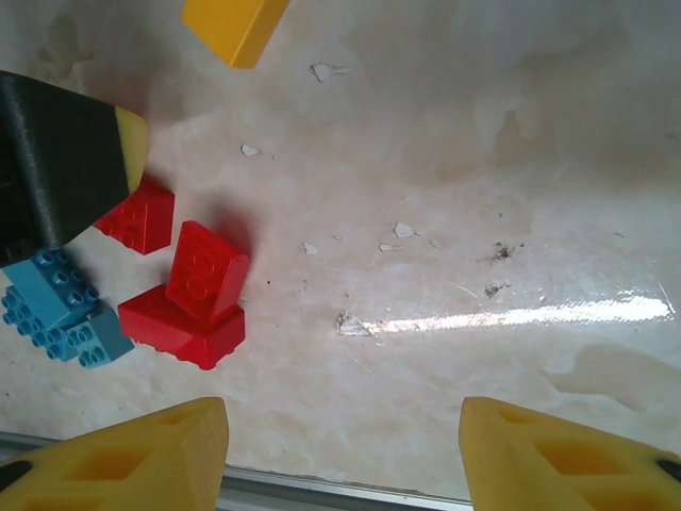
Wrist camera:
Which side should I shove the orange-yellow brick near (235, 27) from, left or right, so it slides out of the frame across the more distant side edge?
left

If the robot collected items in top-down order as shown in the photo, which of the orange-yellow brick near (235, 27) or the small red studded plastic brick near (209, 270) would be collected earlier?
the orange-yellow brick

